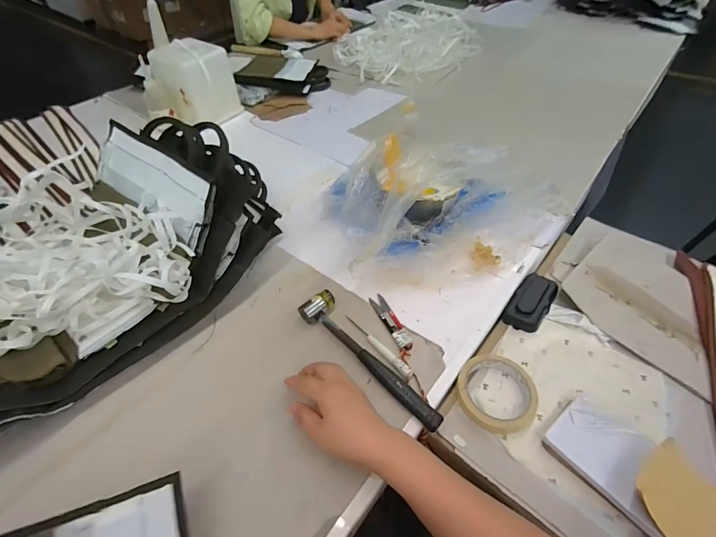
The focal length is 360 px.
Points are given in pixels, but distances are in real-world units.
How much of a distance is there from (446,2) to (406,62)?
3.248 ft

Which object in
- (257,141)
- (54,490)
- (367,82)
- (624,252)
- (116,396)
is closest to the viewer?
(54,490)

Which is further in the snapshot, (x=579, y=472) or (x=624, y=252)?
(x=624, y=252)

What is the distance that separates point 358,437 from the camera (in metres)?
0.36

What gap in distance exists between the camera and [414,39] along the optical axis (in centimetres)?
121.3

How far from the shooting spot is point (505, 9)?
1761mm

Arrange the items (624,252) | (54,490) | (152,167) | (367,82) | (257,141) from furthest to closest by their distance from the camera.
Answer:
(367,82)
(257,141)
(624,252)
(152,167)
(54,490)

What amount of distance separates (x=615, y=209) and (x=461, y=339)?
192.9cm

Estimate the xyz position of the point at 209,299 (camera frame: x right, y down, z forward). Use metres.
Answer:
(-0.214, 0.044, 0.527)

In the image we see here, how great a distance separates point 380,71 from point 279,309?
906 mm

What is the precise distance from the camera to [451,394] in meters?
0.47

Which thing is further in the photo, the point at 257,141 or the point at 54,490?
the point at 257,141

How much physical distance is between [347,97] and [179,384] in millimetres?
895

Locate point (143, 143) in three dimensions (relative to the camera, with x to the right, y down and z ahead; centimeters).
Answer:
(-31.4, -18.3, 53.6)

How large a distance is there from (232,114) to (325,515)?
0.93m

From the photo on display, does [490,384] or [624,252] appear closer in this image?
[490,384]

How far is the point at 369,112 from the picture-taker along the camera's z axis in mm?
990

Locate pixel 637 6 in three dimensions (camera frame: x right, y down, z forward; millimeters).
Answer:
(1218, -1141, 1590)

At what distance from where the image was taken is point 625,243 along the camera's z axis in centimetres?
62.1

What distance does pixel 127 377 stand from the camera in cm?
47.3

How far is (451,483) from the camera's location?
1.087ft

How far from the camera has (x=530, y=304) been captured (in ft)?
1.76

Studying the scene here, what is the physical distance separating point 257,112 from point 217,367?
28.93 inches
